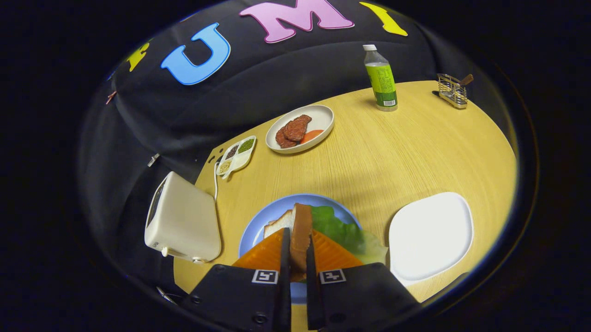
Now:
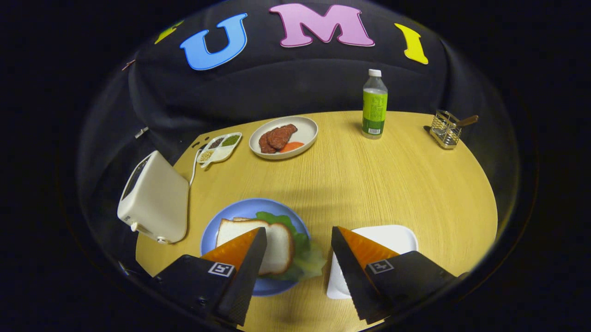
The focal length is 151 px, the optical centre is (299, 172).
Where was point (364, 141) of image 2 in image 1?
[383, 114]
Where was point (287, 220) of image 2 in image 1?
[330, 210]
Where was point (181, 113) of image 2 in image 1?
[188, 132]
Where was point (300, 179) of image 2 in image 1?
[331, 166]
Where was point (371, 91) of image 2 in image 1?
[373, 64]
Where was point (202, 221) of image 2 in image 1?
[236, 232]
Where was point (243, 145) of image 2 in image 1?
[260, 147]
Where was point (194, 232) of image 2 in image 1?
[229, 245]
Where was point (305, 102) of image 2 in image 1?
[309, 91]
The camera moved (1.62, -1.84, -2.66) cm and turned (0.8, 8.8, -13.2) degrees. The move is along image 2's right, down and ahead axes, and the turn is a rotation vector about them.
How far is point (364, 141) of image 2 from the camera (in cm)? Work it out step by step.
In image 1: (383, 114)
Lens distortion: too large to triangulate
Depth ≈ 36.9 cm
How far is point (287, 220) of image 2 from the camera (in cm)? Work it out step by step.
In image 1: (330, 210)
Lens distortion: too large to triangulate
Depth ≈ 23.0 cm
